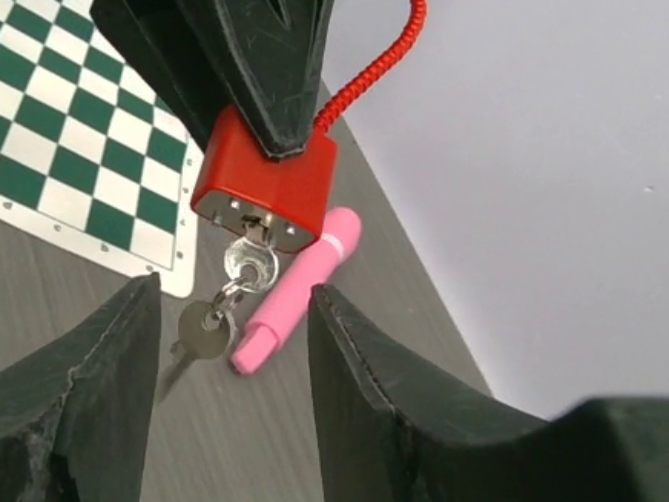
> Along the gripper's forward direction, how far do the fingertips have left to the red lock seen at [263, 191]?
About 2.8 cm
> Could you work out how far sideways the hand has to go to line up with the red lock seen at [263, 191]?
Right 0.8 cm
